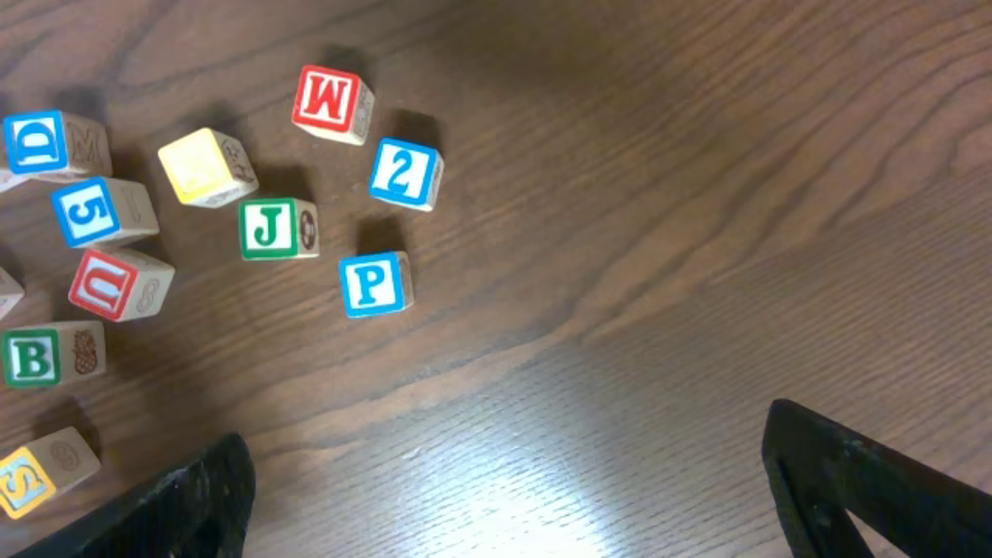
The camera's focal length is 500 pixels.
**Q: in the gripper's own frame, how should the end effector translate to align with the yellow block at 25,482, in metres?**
0.247 to the left, then 0.137 down

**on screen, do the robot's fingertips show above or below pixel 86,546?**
above

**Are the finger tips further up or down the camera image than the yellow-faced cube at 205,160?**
down

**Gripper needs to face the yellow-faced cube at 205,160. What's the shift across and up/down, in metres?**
0.146 to the left, then 0.020 up

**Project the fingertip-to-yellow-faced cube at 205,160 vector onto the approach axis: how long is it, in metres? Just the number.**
0.182

